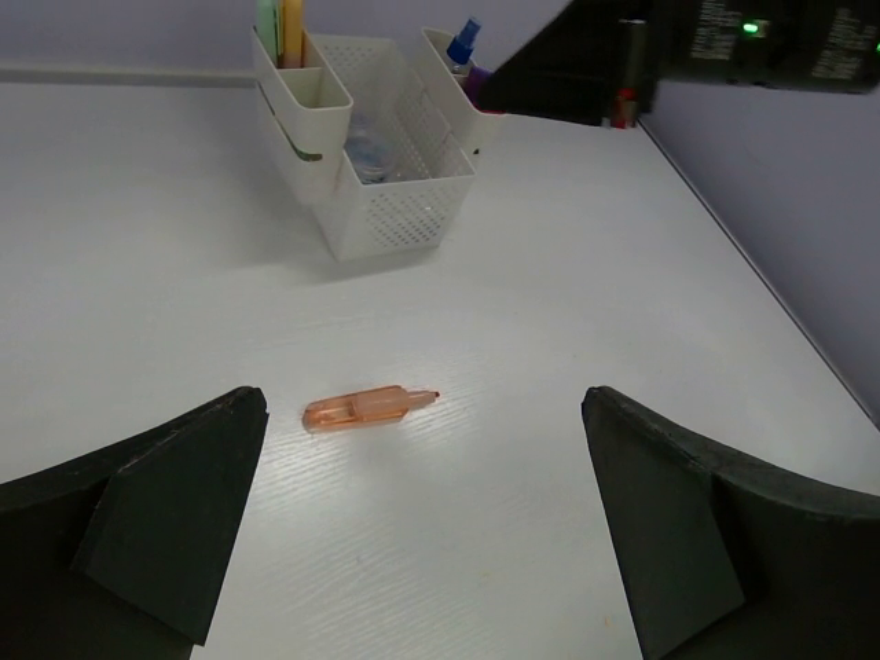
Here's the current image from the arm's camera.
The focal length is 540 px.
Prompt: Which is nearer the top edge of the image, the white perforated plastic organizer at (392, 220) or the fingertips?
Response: The white perforated plastic organizer at (392, 220).

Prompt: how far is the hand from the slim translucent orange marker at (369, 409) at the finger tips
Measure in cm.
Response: 28.8 centimetres.

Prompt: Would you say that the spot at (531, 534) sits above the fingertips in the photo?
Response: No.

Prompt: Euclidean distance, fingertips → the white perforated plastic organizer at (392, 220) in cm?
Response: 36.2 centimetres.

